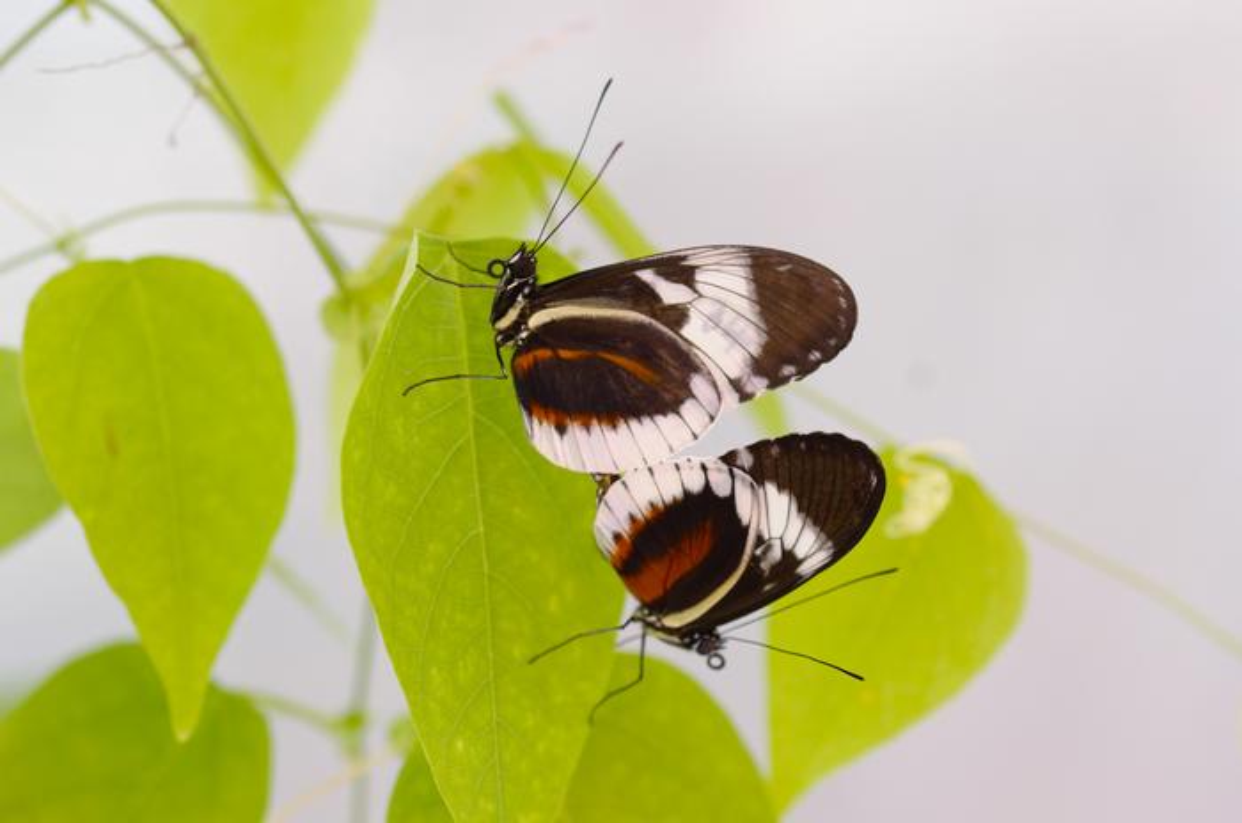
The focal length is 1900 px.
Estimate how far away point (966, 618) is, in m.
0.262
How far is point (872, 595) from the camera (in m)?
0.255
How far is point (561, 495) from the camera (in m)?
0.210
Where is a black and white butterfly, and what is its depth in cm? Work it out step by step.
Pixel: (655, 344)
Edge pixels: (407, 391), (854, 305)
Size in the image = √((854 - 407)² + (391 - 305)²) = 455 px
Physical size ≈ 4.9 cm
Depth = focal length · physical size / size in the image = 1900 · 4.9 / 455 = 20.5 cm
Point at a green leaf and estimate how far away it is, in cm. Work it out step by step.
Pixel: (165, 446)
Edge pixels: (130, 265), (190, 729)
Size in the image = √((190 - 130)² + (729 - 265)²) = 468 px
Physical size ≈ 6.1 cm
Depth = focal length · physical size / size in the image = 1900 · 6.1 / 468 = 24.8 cm
